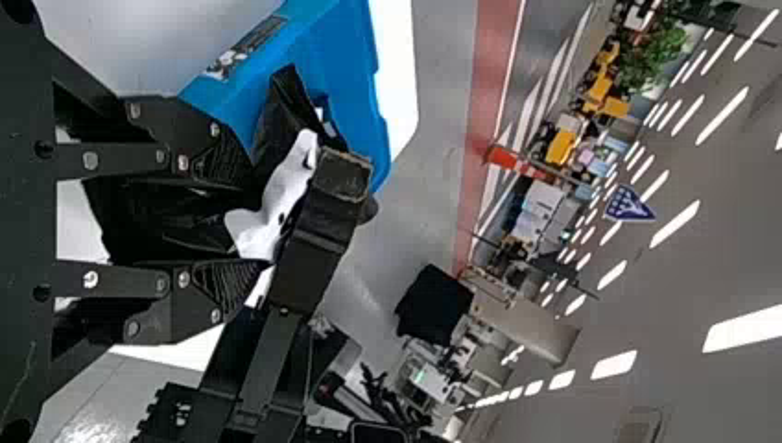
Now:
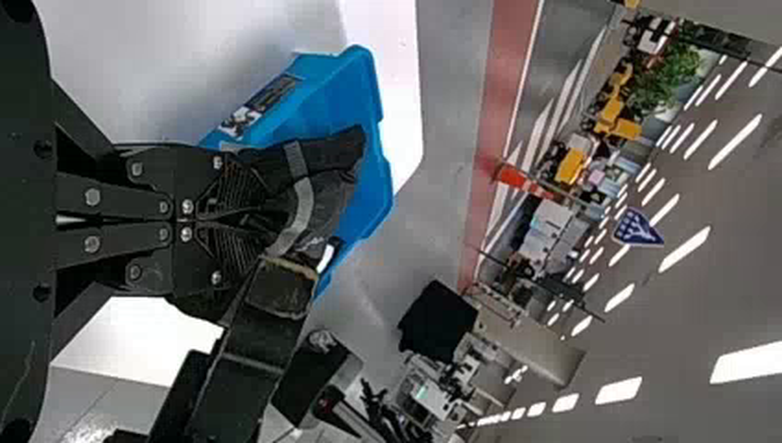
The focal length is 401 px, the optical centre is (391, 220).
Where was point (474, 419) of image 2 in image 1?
[473, 401]
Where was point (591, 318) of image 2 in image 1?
[584, 296]
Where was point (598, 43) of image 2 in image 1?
[585, 21]
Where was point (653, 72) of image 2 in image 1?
[640, 50]
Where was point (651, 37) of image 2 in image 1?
[638, 13]
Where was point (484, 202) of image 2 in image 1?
[476, 185]
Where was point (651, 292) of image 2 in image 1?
[643, 268]
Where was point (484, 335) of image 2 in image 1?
[480, 317]
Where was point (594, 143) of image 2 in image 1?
[583, 122]
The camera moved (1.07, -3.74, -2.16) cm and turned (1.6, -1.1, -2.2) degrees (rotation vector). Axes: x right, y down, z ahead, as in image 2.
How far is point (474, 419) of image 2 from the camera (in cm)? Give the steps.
Same point in image 1: (473, 401)
Lens distortion: small
Corrected for the turn = (473, 401) rotated by (-1.6, 1.1, 2.2) degrees = (475, 419)
Shift in x = 475 - 474 = 1 px, too small to triangulate
Depth by eye ≈ 887.5 cm
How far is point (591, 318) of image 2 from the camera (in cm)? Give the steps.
Same point in image 1: (584, 296)
Lens distortion: small
Corrected for the turn = (584, 296) rotated by (-1.6, 1.1, 2.2) degrees = (591, 316)
Shift in y = 316 - 318 = -2 px, too small to triangulate
Depth by eye ≈ 766.7 cm
